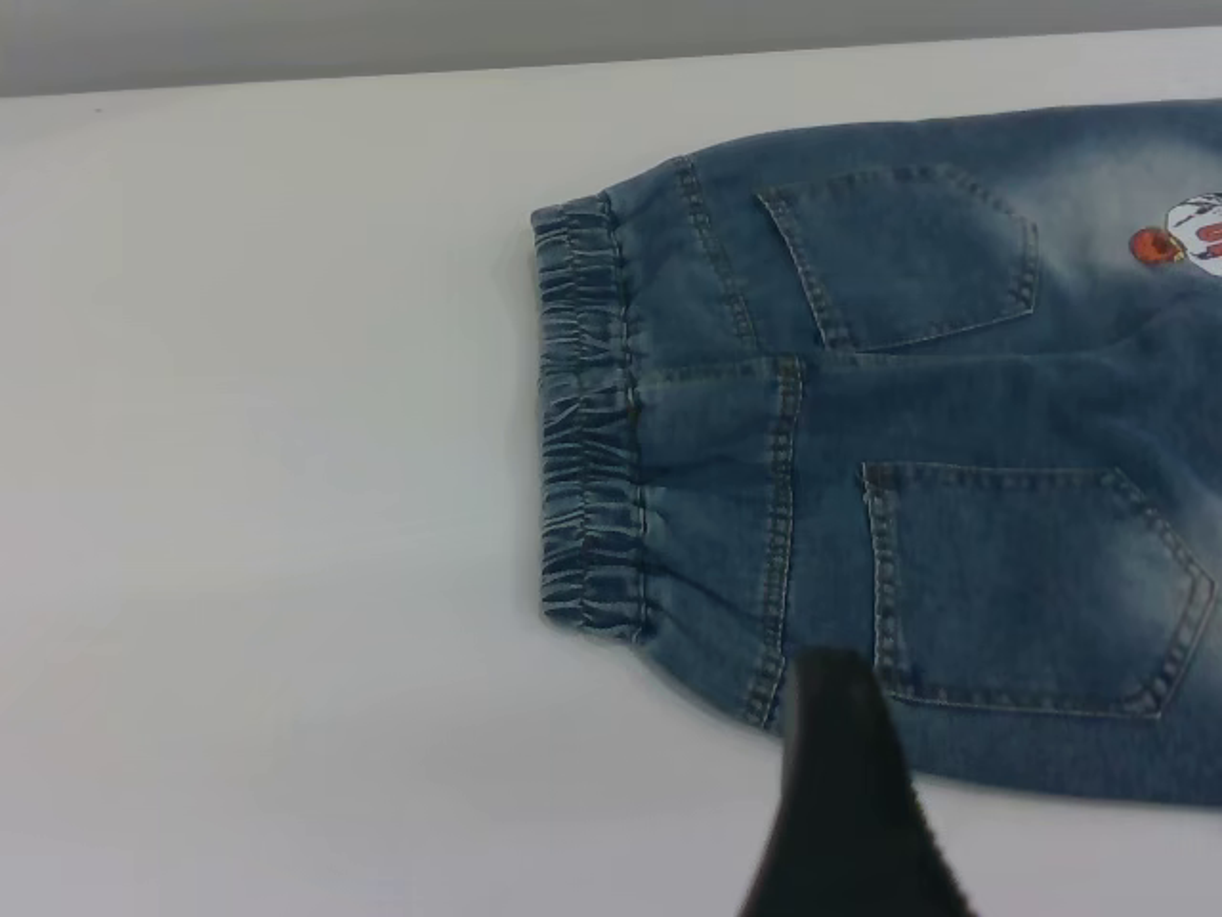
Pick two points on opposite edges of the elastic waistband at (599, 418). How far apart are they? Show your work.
Actual size ≈ 4.2 cm
Edge pixels: (541, 420), (633, 418)
Size in pixels = √((633 − 541)² + (420 − 418)²) = 92 px
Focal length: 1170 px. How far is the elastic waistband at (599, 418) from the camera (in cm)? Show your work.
Distance from the camera = focal length × actual size ÷ size in pixels = 1170 × 4.2 ÷ 92 = 53.4 cm
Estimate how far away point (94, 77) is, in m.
0.744
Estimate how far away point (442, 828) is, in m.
0.436
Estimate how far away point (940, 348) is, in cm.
58.0
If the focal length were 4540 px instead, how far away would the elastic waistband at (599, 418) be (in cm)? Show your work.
Distance from the camera = focal length × actual size ÷ size in pixels = 4540 × 4.2 ÷ 92 = 207.3 cm
